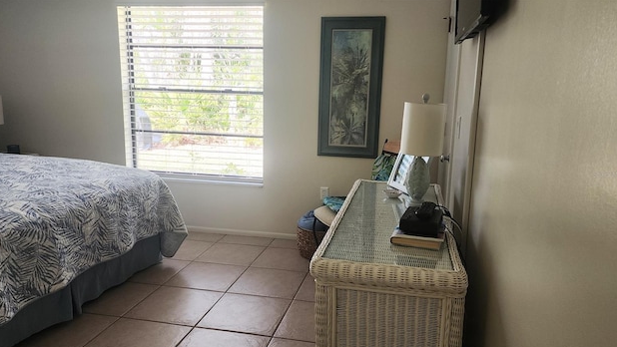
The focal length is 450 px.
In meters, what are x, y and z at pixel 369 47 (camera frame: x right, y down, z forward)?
(0.47, -0.96, 3.39)

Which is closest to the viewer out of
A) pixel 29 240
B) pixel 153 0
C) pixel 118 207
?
pixel 29 240

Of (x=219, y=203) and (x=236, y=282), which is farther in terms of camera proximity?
(x=219, y=203)

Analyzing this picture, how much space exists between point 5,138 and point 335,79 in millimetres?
3203

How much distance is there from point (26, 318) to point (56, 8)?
2868 millimetres

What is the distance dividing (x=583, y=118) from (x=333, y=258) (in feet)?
2.95

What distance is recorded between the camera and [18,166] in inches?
118

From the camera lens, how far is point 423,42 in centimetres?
332

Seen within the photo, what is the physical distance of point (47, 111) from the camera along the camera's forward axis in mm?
4096

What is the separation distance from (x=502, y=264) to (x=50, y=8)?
13.8 ft

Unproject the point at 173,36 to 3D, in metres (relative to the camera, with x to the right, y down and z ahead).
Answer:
(-1.14, -1.16, 3.76)

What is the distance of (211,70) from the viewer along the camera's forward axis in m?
3.75

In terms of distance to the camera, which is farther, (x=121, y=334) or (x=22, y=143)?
(x=22, y=143)

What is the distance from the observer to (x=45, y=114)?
4104mm

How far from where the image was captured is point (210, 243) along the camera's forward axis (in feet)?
12.2

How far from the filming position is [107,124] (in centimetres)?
399

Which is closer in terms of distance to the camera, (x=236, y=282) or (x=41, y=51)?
(x=236, y=282)

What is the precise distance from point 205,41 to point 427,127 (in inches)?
98.2

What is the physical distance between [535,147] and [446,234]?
0.79 metres

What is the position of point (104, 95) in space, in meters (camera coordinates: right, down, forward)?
(-1.81, -0.69, 3.94)

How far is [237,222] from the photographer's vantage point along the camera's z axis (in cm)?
394

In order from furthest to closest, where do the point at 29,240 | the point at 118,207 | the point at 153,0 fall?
the point at 153,0
the point at 118,207
the point at 29,240

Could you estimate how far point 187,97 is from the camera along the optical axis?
385 centimetres
